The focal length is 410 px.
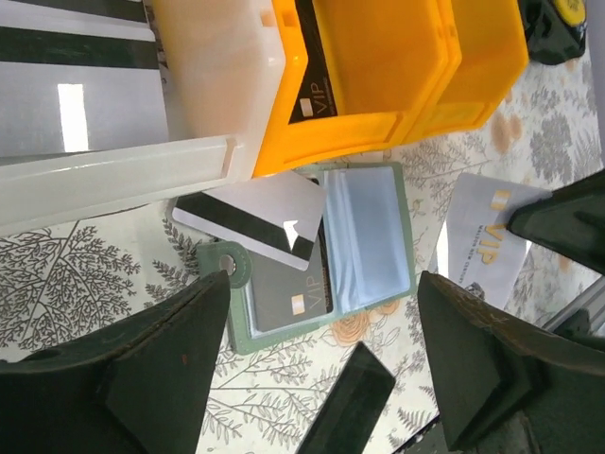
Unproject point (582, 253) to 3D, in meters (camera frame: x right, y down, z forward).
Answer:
(0.157, 0.015, 0.215)

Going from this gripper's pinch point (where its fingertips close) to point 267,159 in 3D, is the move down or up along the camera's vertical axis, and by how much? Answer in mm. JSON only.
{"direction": "up", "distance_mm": 53}

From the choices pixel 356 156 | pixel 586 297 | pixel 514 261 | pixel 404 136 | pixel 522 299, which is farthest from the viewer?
pixel 586 297

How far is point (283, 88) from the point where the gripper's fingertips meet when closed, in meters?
0.082

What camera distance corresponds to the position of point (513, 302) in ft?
1.408

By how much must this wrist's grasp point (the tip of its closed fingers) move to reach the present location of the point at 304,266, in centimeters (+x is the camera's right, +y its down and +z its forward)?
(-0.7, 0.3, 9.7)

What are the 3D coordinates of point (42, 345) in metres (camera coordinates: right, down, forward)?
(-0.107, 0.049, 0.174)

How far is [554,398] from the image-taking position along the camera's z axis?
57 mm

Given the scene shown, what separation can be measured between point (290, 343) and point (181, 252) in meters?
0.088

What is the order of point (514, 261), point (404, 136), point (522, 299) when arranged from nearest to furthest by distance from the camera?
point (514, 261)
point (404, 136)
point (522, 299)

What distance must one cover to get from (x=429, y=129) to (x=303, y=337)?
0.170 meters

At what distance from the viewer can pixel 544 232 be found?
0.704 feet

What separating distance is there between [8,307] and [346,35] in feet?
0.785

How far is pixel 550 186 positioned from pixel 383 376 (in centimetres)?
38.1

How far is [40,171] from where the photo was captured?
0.139 meters

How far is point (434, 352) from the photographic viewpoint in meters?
0.125

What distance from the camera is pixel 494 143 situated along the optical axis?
423 mm

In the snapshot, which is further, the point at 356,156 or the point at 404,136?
the point at 356,156

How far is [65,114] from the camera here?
182 millimetres

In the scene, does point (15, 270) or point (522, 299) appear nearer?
point (15, 270)

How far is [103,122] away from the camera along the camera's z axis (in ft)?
0.624

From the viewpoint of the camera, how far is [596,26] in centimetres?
65.3

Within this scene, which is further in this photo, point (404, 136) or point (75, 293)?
point (404, 136)

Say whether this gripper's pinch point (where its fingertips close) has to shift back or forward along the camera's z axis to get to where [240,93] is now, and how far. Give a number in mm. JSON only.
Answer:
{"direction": "forward", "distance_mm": 24}

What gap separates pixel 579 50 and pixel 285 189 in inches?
17.58

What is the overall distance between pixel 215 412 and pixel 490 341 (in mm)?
176

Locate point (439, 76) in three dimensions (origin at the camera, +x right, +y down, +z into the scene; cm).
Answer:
(8.1, -9.0, 23.6)
